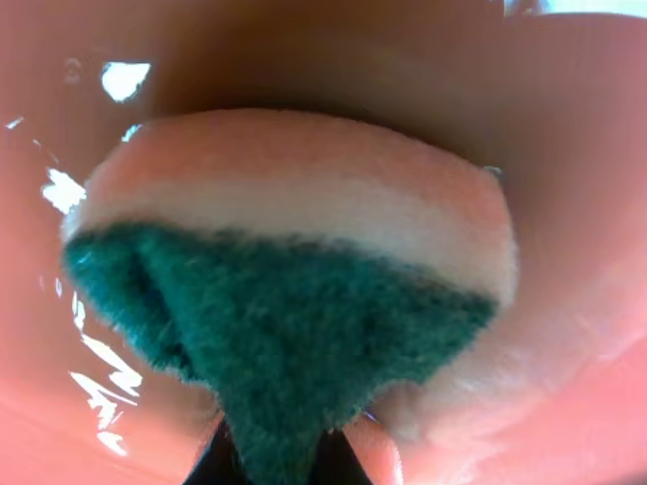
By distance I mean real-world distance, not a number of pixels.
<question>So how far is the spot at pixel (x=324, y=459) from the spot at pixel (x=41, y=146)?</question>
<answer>~6.5cm</answer>
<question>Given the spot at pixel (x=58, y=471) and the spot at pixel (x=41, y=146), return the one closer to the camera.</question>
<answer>The spot at pixel (x=41, y=146) is closest.</answer>
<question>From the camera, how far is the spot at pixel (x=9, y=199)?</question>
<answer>Roughly 7.8cm from the viewpoint.</answer>
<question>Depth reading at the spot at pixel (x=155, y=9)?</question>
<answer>It's about 6.0cm away.</answer>
